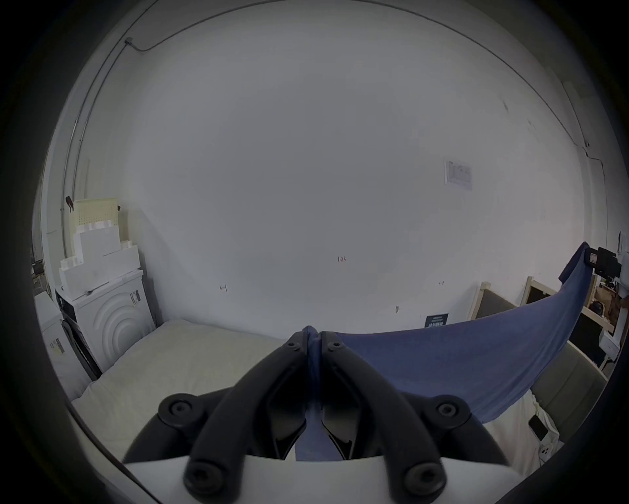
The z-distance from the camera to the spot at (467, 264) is 88.6 cm.
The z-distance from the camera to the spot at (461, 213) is 82.6 cm.
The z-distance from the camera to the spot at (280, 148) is 79.5 cm.
